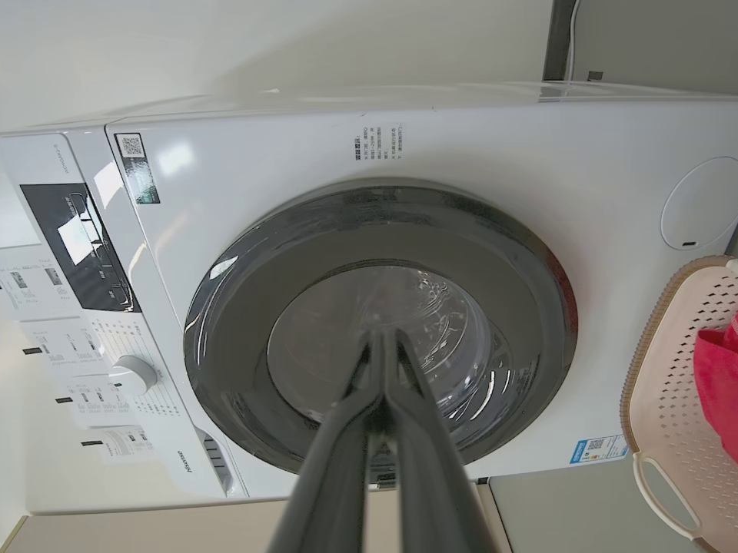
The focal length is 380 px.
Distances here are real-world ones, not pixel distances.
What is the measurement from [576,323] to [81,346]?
123.5cm

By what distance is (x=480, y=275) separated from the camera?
415 mm

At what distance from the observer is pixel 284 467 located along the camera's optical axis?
1.841 ft

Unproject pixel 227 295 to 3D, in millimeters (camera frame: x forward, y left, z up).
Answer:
(402, 148, -21)

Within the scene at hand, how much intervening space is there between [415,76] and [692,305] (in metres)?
0.64

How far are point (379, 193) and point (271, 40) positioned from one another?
0.59 metres

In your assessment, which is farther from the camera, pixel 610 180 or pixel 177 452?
pixel 177 452

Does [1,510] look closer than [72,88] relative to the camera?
No

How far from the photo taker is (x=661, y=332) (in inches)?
17.45

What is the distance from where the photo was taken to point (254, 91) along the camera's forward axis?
0.79 metres

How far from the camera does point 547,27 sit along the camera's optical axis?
749mm

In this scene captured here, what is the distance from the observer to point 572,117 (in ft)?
1.19

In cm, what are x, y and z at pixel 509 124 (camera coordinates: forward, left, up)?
(36.3, -13.7, 14.8)

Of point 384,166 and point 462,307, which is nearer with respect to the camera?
point 384,166

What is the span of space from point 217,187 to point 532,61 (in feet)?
2.40

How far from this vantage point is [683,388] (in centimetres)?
47.4

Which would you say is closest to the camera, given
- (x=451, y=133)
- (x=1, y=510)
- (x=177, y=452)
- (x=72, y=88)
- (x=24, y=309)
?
(x=451, y=133)

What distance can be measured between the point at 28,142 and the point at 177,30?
1.700 ft

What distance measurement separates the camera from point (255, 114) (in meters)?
0.36

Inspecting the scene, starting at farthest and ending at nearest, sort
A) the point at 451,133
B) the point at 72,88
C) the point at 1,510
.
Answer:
the point at 1,510 → the point at 72,88 → the point at 451,133

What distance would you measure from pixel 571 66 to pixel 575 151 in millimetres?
542

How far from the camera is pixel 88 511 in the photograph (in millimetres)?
1492

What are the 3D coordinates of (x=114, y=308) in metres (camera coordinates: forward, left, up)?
(0.456, 0.304, -0.039)
